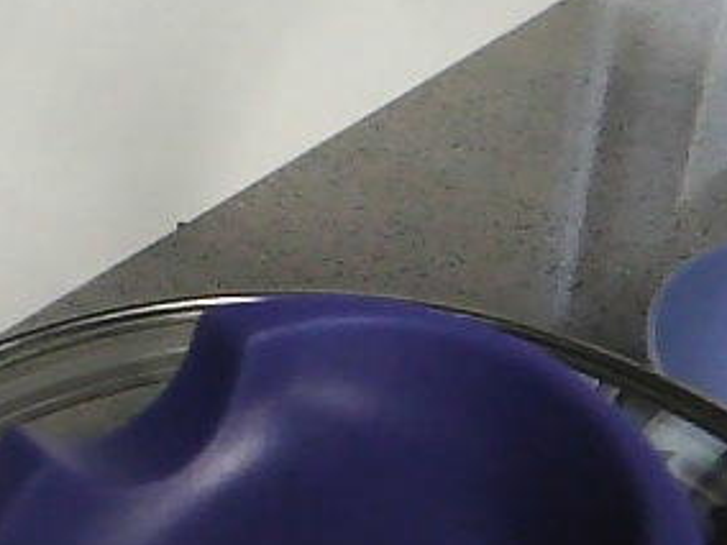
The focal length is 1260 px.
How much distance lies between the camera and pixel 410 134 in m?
0.617

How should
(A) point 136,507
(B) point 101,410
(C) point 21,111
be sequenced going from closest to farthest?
(A) point 136,507 → (B) point 101,410 → (C) point 21,111

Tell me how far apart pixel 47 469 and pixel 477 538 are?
0.039m

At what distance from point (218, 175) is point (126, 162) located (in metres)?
0.064

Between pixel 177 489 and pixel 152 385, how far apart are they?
0.085m

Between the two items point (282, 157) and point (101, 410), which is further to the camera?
point (282, 157)

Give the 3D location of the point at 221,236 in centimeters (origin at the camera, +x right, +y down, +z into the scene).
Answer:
(-6.1, -1.5, 53.8)

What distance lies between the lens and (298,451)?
0.120 m

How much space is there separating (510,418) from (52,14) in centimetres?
35.1

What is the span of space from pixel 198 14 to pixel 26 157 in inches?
3.71

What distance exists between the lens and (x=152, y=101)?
49.7 cm

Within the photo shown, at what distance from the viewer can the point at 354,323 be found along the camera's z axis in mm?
124

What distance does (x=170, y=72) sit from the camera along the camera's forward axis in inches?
19.62

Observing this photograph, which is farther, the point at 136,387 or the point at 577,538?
the point at 136,387

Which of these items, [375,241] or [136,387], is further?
[375,241]

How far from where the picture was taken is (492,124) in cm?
63.1

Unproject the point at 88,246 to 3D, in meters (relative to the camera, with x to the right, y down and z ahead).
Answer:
(-0.111, -0.010, 0.503)

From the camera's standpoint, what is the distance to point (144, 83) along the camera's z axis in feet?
1.600

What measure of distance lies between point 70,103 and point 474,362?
1.192ft

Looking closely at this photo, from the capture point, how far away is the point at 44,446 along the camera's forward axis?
0.109 m

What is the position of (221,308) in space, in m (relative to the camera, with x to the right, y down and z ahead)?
(-0.014, 0.004, 0.126)

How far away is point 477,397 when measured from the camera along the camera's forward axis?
12.2cm

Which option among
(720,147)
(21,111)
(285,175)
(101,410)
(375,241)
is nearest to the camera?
(101,410)
